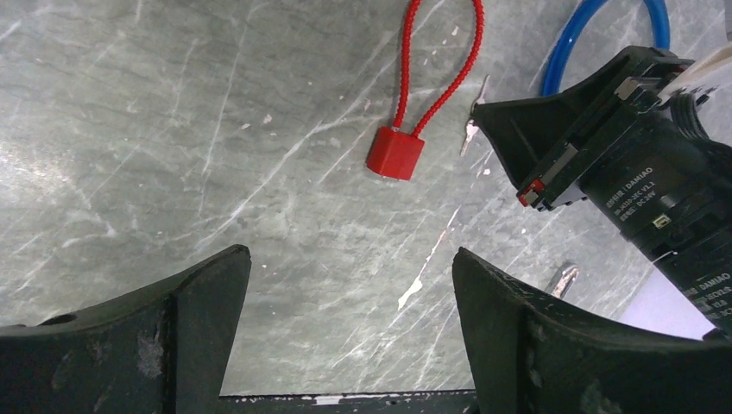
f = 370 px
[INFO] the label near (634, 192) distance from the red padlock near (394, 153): 14 centimeters.
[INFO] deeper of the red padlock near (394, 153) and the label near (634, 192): The red padlock.
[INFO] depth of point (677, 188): 18 centimeters.
